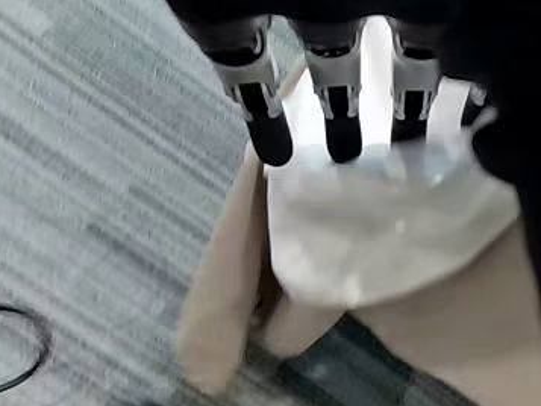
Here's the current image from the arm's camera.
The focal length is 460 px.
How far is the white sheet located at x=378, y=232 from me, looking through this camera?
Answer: Around 17.5 cm
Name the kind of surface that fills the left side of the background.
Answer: Grey streaked carpet floor
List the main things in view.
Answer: Black and grey robot fingers, a shiny white sheet-like item, tan objects behind it, a dark cable and a grey streaked floor are in view.
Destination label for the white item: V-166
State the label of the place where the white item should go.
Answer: The white item should go to V-166.
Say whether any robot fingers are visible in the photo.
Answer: Yes, they are.
